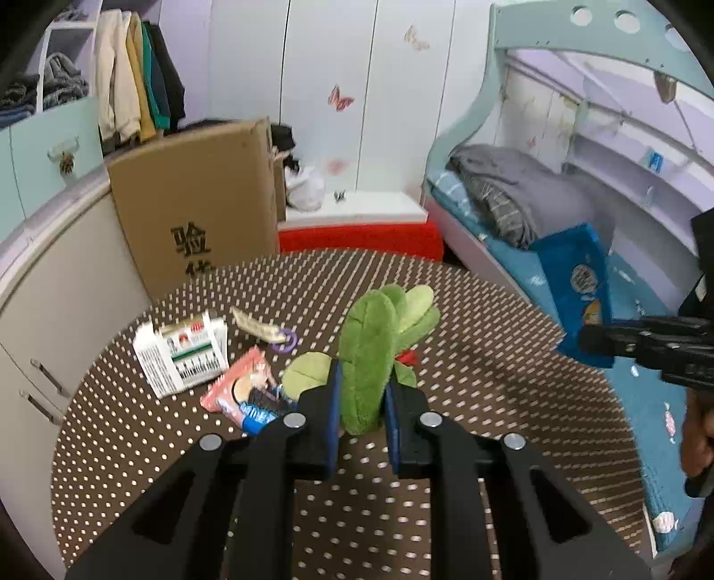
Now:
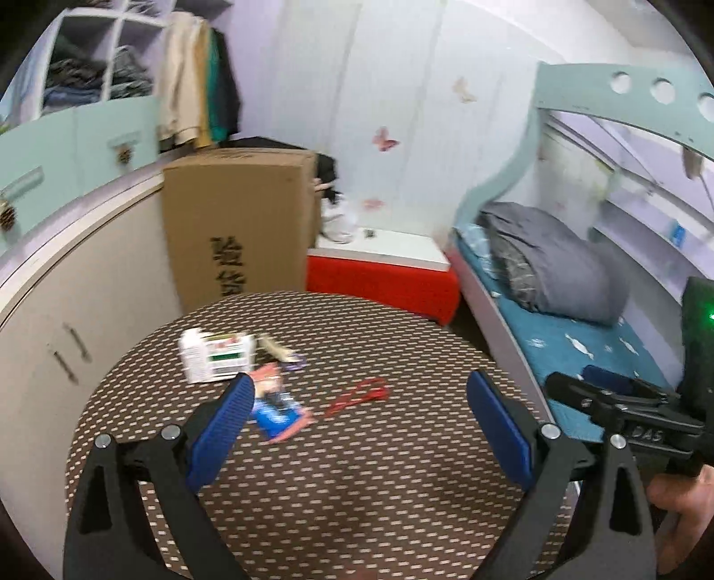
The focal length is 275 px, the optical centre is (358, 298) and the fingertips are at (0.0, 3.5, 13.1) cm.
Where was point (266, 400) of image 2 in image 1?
[253, 403]
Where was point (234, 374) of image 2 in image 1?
[207, 375]
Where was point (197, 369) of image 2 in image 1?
[161, 377]
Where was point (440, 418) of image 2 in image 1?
[487, 375]
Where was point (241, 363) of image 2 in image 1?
[212, 357]
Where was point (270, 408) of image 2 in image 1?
[263, 411]
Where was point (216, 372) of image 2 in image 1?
[184, 376]
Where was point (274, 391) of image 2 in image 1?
[263, 386]
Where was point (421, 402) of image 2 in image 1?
[458, 360]
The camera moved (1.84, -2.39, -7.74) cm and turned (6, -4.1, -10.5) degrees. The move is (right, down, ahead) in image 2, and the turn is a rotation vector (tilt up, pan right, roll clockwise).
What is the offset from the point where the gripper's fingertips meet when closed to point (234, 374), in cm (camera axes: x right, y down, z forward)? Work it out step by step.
Same point in image 1: (207, 375)
Lens distortion: too large to triangulate
Depth by eye ≈ 26.3 cm
Right of the camera ≈ -13.3 cm
Down from the camera ≈ 8.1 cm
Offset = (right, down, depth) - fingertips = (-13.3, 8.1, 26.3) - (0.0, 3.5, 13.1) = (-13.3, 4.6, 13.2) cm
Between the fingers? no
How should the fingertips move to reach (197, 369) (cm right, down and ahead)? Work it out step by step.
Same point in image 1: (161, 377)
Lens distortion: too large to triangulate
Depth by eye ≈ 25.5 cm
Right of the camera ≈ -17.5 cm
Down from the camera ≈ 7.8 cm
Offset = (right, down, depth) - fingertips = (-17.5, 7.8, 25.5) - (0.0, 3.5, 13.1) = (-17.5, 4.3, 12.4) cm
Between the fingers? no
